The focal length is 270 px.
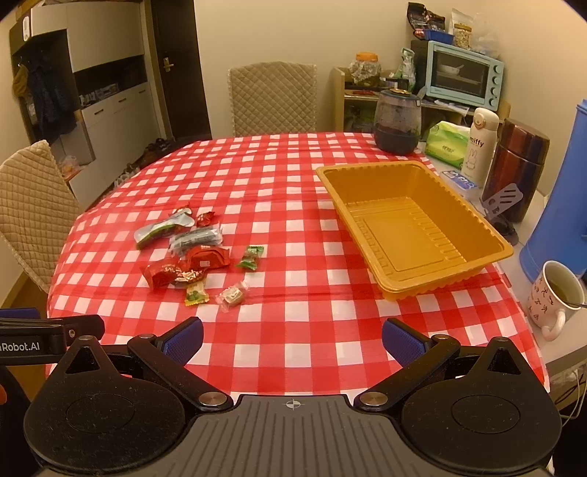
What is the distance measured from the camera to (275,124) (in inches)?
49.27

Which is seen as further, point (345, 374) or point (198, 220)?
point (198, 220)

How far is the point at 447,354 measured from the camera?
0.074 m

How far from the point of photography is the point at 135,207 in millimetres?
508

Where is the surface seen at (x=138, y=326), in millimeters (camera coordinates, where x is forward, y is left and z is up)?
(302, 197, -93)

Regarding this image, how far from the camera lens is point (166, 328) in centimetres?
30.0

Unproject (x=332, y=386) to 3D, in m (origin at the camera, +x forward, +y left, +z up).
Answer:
(0.248, -0.040, -0.132)

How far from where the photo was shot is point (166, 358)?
74 mm

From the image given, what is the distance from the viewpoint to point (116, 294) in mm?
341

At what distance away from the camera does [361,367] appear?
26.2cm

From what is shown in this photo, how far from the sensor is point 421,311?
302 mm

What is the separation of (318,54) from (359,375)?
149.8 centimetres

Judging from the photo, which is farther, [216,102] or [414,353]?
[216,102]

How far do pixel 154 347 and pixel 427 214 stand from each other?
47.1 cm

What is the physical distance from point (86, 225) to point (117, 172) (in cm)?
219.7

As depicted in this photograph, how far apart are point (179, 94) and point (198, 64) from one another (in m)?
0.445

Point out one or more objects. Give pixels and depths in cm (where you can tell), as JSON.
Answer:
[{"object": "dark jar", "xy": [397, 122], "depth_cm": 58.2}, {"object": "mug", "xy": [557, 297]}, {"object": "empty orange tray", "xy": [414, 224], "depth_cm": 42.8}]

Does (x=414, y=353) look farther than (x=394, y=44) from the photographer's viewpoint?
No
